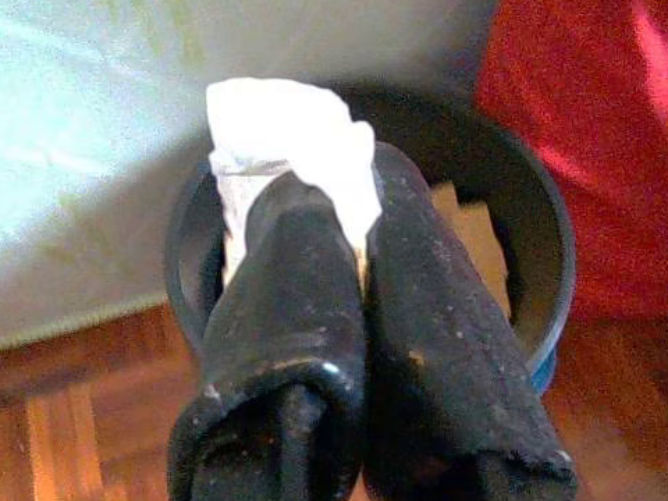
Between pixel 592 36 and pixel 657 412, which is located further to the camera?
pixel 657 412

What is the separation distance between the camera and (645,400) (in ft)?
2.051

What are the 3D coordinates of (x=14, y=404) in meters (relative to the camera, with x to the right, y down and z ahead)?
(-0.389, 0.188, 0.677)

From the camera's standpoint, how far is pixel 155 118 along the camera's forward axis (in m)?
0.451

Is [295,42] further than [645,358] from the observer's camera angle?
No

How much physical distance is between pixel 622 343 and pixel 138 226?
1.822 ft

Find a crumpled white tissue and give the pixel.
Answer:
(283,138)

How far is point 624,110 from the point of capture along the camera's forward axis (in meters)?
0.388

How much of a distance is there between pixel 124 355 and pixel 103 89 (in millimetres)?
386

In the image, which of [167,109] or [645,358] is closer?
[167,109]

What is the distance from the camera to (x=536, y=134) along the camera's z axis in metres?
0.430

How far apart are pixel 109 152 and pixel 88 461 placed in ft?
1.246

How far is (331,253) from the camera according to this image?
0.062 meters

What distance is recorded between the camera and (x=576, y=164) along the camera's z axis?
43.9cm

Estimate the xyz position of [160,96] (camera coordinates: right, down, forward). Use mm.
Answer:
(-133, -117, 433)

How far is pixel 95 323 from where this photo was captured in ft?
2.332

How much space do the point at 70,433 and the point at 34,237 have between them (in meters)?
0.266

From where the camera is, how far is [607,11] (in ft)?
1.091
